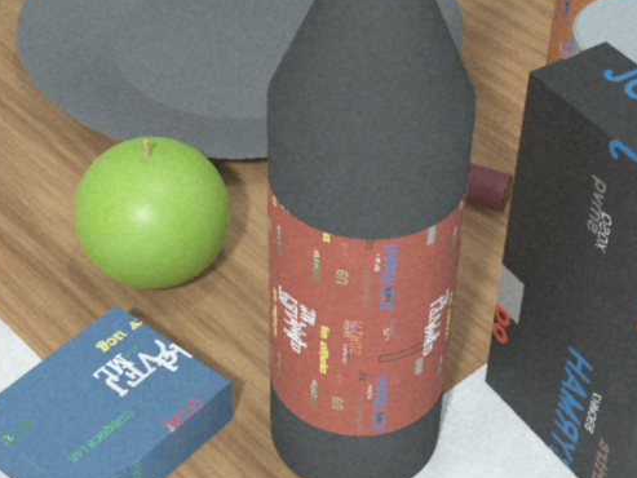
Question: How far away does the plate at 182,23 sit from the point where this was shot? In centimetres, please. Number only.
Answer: 85.2

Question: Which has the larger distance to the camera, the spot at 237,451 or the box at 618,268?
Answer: spot at 237,451

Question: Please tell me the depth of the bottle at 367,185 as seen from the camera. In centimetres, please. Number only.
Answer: 47.8

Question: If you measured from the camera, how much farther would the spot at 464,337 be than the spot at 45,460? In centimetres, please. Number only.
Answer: 9.1

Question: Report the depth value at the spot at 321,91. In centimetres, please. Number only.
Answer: 46.9

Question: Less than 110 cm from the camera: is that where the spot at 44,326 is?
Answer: Yes.

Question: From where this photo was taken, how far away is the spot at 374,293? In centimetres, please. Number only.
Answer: 51.5

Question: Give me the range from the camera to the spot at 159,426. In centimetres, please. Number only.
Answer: 58.9

